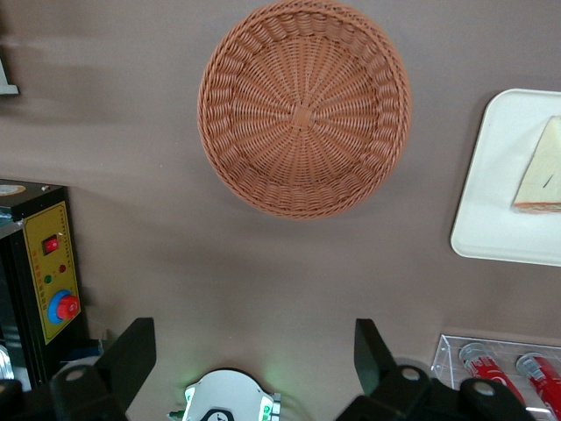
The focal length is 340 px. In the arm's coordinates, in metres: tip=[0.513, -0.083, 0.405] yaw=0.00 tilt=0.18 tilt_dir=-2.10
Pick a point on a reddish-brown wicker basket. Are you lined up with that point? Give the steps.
Reddish-brown wicker basket: pixel (304, 96)
Spot straight below the gripper: (295, 169)
Offset right in the image ~ 0.013 m
Offset up in the image ~ 0.110 m
Image right, in the arm's axes = (cos(yaw), sin(yaw)) = (cos(0.00), sin(0.00)) = (1.000, 0.000)
Image up, in the arm's axes = (-sin(yaw), cos(yaw)) = (0.000, 1.000)
Move = offset right * image right + offset up * image up = 0.013 * (1.000, 0.000) + 0.110 * (0.000, 1.000) = (0.013, 0.110) m
Goal = tip + move = (0.513, -0.083) + (0.013, 0.110) = (0.526, 0.027) m
Length of the move = sqrt(0.013**2 + 0.110**2) = 0.111 m
Lined up (within 0.02 m)? 0.111 >= 0.02, so no
